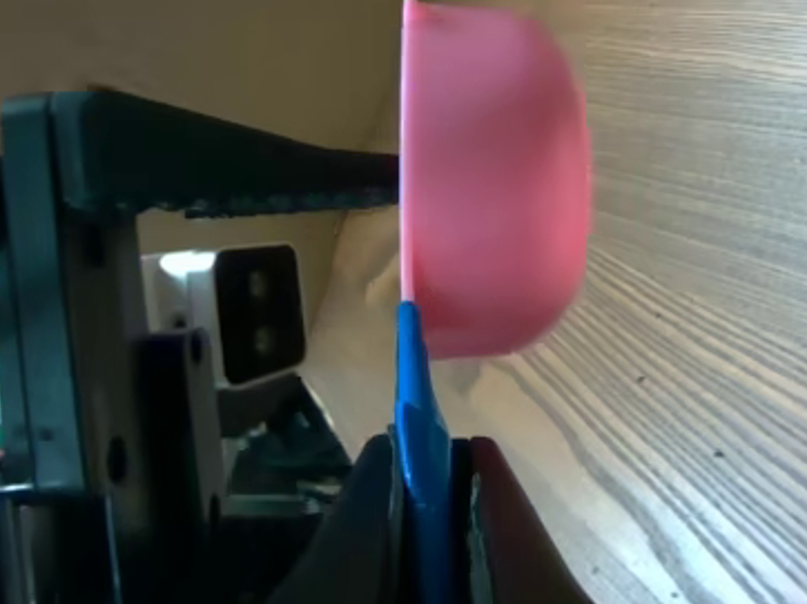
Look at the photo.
Looking at the pink scoop at pixel (496, 150), how wide is it? In m, please.
Somewhere near 0.034 m.
Along the viewing direction, how far away is the pink scoop at pixel (496, 150)? In m, please.
Close to 0.124 m.
how big is the pink scoop at pixel (496, 150) lengthwise
In m, please.
Probably 0.064 m.
